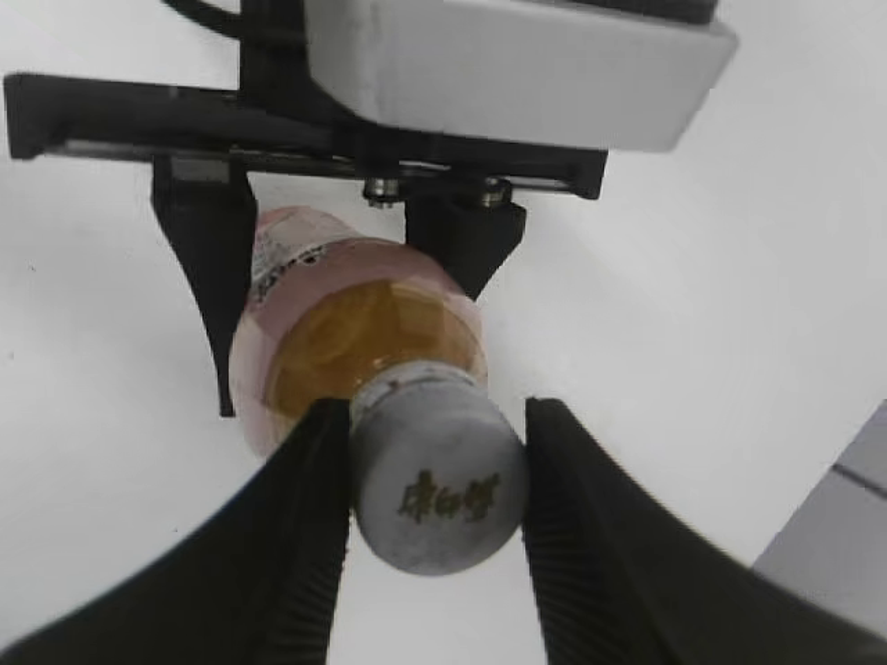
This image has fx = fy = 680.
<question>how far is the hand from the bottle seen at column 352, row 317 at the finger tips
Give it in centimeters. Round it. Tell me briefly.</question>
<answer>4 centimeters in a straight line.</answer>
<question>The cap seen at column 438, row 457 is how far from the camera? Give it in centimeters. Round it. Tell me briefly.</question>
<answer>10 centimeters.</answer>
